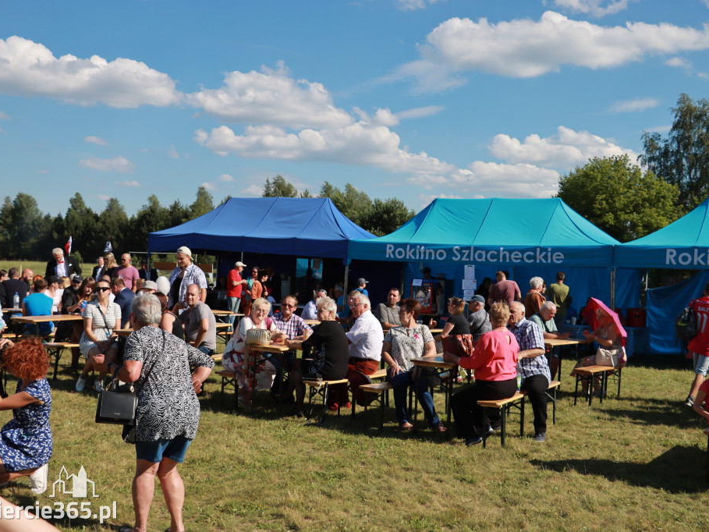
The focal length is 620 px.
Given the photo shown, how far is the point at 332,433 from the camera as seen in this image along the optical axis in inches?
229

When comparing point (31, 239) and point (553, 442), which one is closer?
point (553, 442)

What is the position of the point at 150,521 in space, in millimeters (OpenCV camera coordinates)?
(-1213, 1522, 3653)

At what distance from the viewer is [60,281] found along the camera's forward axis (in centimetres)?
1064

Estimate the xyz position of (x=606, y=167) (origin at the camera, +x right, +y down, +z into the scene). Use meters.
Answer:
(16.17, -6.33, 39.80)

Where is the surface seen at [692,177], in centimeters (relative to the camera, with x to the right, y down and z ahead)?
(1975, -518, 3632)

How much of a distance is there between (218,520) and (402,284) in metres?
12.0

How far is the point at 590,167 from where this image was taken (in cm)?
4070

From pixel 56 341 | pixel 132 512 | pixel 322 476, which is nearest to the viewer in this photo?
pixel 132 512

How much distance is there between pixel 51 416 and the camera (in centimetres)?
596

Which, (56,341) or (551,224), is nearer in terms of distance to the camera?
(56,341)

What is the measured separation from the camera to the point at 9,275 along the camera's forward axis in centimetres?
1006

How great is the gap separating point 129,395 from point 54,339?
604 cm

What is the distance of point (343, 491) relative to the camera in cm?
433

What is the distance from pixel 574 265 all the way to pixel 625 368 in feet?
6.35

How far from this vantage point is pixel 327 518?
388cm

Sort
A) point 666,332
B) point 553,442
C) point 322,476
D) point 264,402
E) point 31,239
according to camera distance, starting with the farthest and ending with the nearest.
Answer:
point 31,239 → point 666,332 → point 264,402 → point 553,442 → point 322,476

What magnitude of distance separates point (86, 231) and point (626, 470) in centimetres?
5926

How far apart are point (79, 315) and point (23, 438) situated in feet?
16.7

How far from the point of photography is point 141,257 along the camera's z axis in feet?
156

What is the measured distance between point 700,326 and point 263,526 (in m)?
5.68

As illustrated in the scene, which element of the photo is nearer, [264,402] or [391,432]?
[391,432]

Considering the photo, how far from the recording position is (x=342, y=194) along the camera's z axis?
158ft
